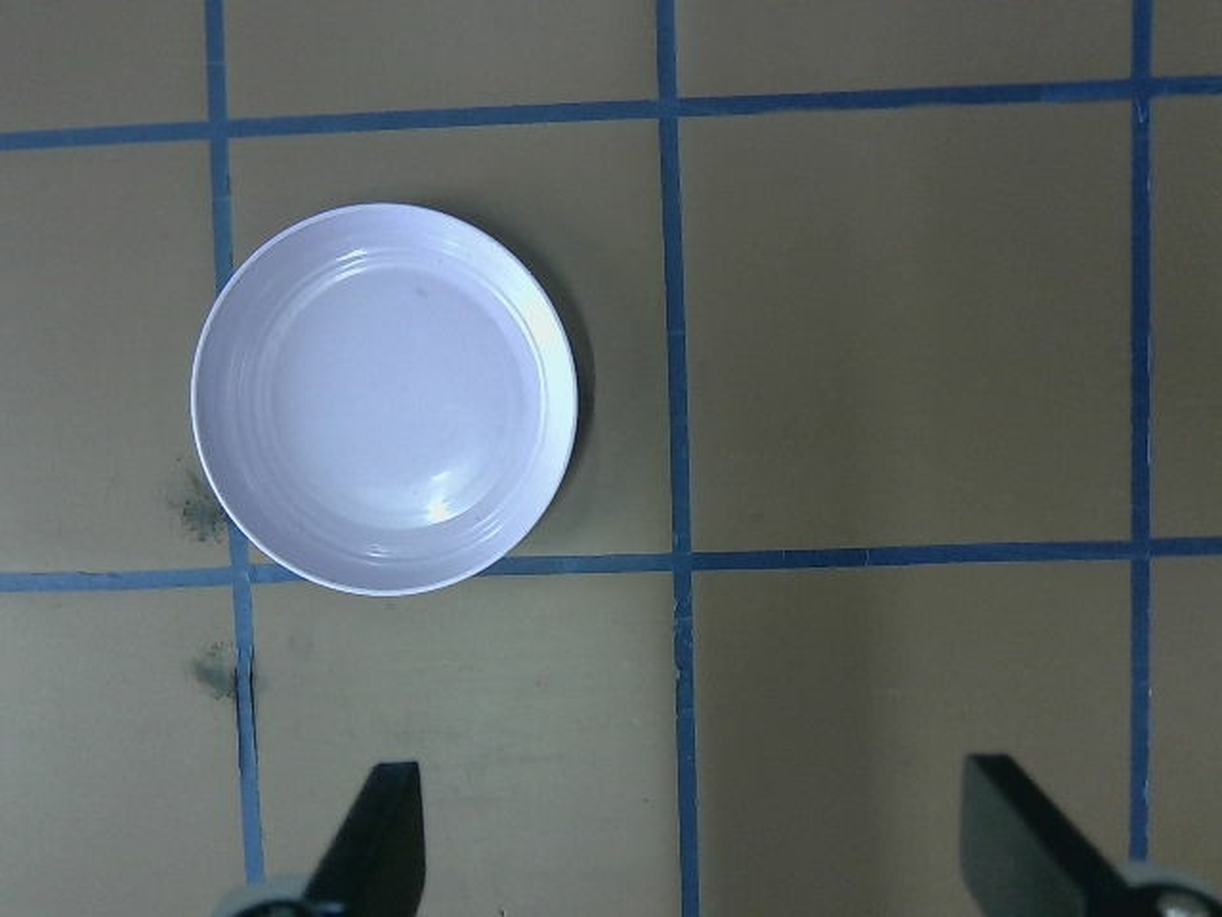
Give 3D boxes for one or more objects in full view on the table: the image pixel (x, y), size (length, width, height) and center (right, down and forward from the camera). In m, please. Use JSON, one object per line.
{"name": "white plate", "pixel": [384, 402], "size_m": [0.195, 0.193, 0.024], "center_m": [-0.118, -0.031, 0.468]}

